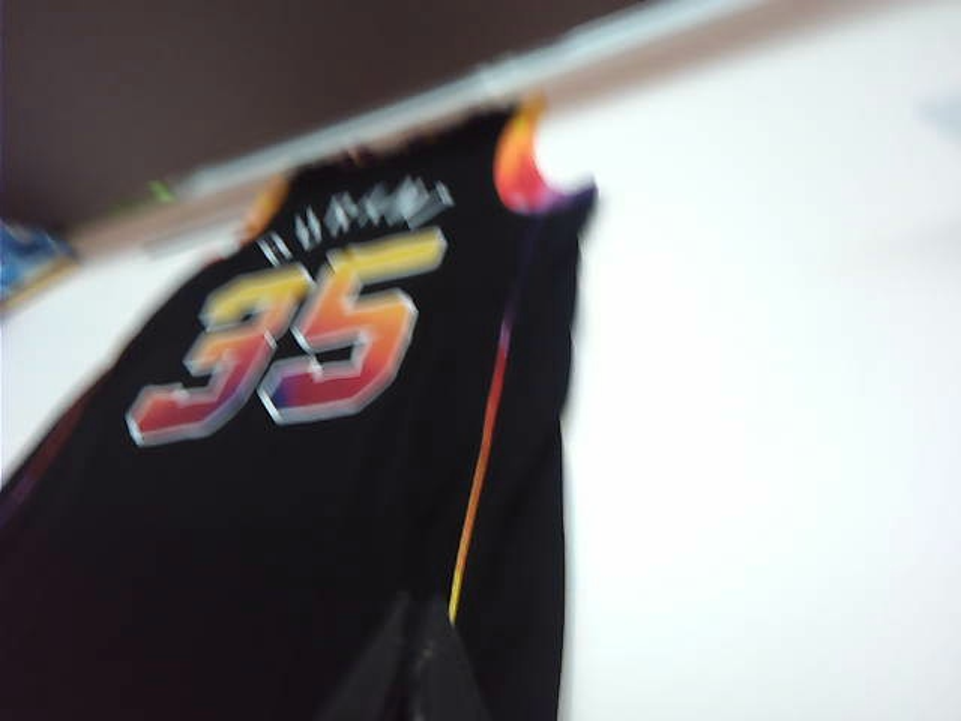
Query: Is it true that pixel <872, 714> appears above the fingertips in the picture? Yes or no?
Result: No.
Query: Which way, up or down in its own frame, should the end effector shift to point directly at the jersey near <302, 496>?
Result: For pointing at the jersey near <302, 496>, the required vertical shift in the gripper frame is down.
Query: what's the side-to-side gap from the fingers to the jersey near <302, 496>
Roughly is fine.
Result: The sideways correction needed to align the end effector with the jersey near <302, 496> is 0.10 m left.
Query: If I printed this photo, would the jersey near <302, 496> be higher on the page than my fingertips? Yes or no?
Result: Yes.
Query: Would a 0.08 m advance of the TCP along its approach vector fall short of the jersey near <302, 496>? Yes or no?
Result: yes
